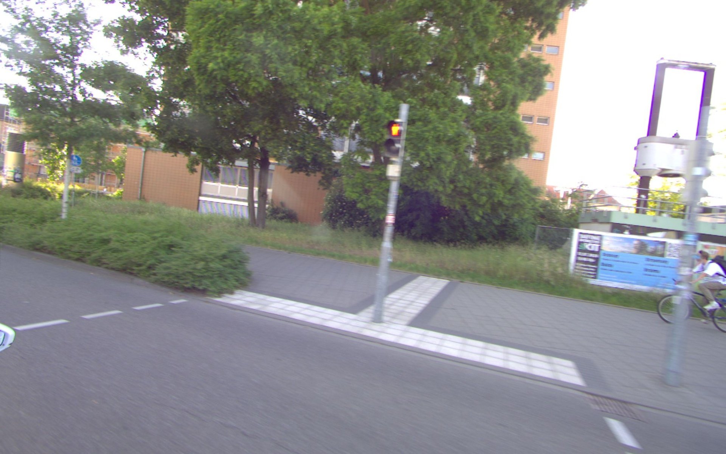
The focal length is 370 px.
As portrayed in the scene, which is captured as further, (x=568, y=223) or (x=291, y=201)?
(x=291, y=201)

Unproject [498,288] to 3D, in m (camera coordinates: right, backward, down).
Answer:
(3.86, -10.74, 1.42)

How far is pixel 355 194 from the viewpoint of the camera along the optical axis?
43.3 ft

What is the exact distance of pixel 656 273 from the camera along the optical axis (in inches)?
477

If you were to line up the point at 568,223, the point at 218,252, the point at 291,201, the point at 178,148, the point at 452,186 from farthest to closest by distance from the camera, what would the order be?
1. the point at 291,201
2. the point at 568,223
3. the point at 178,148
4. the point at 452,186
5. the point at 218,252

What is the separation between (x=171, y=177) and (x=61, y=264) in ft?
77.8

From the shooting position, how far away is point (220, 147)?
15855 mm

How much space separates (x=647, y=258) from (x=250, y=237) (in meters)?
14.4

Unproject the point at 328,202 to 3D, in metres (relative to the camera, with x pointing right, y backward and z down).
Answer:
(-2.48, -25.76, -2.28)

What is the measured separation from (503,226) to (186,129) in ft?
54.5

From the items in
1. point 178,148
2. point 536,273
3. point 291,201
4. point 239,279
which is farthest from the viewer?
point 291,201

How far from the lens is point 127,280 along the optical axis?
7055mm

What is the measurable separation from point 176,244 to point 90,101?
15.6 feet

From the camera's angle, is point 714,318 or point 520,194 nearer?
point 714,318

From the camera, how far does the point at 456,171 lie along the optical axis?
46.5 ft

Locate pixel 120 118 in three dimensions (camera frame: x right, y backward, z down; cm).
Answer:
(-636, -971, -298)

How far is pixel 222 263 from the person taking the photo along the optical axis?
23.4ft

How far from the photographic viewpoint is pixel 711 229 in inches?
506

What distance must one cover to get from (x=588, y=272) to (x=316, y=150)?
10.0 m

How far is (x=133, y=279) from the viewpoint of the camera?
704 cm

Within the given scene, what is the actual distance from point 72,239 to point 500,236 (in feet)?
62.6

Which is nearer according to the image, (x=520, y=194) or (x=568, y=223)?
(x=520, y=194)

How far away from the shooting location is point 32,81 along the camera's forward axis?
26.0ft
